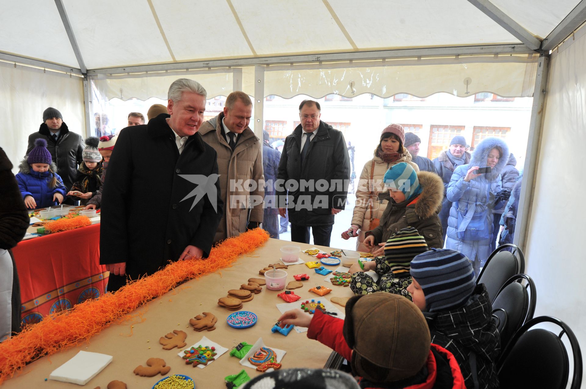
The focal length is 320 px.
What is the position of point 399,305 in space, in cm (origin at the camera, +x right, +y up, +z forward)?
(26, -27, 78)

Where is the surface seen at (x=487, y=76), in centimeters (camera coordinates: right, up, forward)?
(210, 128, 344)

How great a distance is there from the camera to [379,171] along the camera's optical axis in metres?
3.18

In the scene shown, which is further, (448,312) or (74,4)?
(74,4)

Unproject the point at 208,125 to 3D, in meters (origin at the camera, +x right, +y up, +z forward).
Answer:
(-0.72, 0.59, 2.69)

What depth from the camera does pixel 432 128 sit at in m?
3.97

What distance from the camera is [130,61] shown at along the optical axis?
5.12m

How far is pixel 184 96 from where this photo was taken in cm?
181

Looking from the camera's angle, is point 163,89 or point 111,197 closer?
point 111,197

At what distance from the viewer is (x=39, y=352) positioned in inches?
40.9

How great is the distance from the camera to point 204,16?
13.6 ft

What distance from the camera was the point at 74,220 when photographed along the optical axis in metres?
2.73

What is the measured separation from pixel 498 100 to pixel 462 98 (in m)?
0.37

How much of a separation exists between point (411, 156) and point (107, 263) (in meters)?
3.28

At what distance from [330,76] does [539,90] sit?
2250 millimetres

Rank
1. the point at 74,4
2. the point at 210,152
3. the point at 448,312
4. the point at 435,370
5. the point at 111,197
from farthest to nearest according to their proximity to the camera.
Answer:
the point at 74,4, the point at 210,152, the point at 111,197, the point at 448,312, the point at 435,370

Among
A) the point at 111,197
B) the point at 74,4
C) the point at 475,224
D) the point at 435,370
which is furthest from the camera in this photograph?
the point at 74,4

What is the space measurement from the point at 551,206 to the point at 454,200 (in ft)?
3.19

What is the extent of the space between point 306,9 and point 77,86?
4514 mm

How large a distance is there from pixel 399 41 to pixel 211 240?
3122 millimetres

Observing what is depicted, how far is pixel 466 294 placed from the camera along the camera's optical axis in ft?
3.72

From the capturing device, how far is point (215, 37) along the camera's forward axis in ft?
14.2

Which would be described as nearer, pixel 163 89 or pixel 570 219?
pixel 570 219
